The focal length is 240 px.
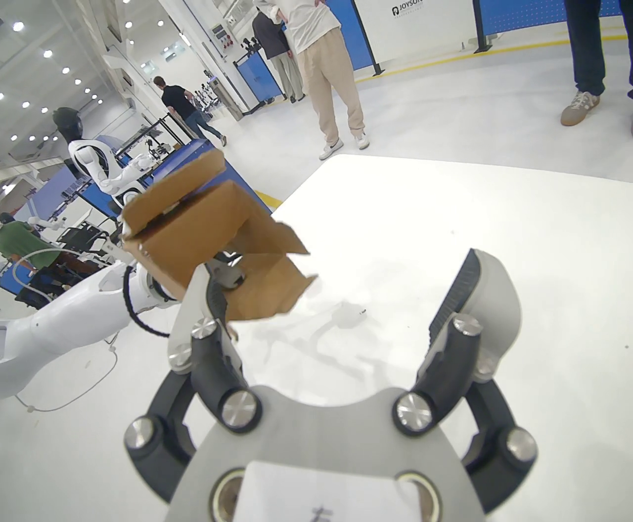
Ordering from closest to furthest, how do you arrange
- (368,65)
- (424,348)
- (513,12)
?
(424,348)
(513,12)
(368,65)

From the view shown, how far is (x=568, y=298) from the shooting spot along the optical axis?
0.28m

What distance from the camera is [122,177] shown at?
5.855 ft

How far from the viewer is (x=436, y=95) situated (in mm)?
2082

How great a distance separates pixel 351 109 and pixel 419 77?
1261 mm

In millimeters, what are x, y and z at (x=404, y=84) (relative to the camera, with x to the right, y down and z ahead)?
(895, -1766, 2571)

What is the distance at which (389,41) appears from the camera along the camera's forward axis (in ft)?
9.24

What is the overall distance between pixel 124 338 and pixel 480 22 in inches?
179.84

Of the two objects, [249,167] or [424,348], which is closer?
[424,348]

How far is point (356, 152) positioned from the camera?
205.9 centimetres

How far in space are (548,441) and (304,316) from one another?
0.35 m

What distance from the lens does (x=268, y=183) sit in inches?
98.19

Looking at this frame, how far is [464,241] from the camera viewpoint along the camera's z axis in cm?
39.4

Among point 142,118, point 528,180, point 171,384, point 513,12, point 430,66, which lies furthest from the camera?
point 142,118

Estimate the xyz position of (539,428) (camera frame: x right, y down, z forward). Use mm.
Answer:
(220, 189, 220)

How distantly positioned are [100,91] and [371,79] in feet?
19.18

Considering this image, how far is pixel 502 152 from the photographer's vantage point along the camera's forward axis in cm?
130.9

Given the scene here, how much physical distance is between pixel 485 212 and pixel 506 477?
0.44 m

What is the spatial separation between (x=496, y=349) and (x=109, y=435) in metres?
2.46

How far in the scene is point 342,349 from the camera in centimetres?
37.1

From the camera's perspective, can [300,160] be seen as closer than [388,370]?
No

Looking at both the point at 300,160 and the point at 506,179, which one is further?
the point at 300,160

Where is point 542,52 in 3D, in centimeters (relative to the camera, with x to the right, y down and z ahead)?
(179.4, -157.9, 178.5)
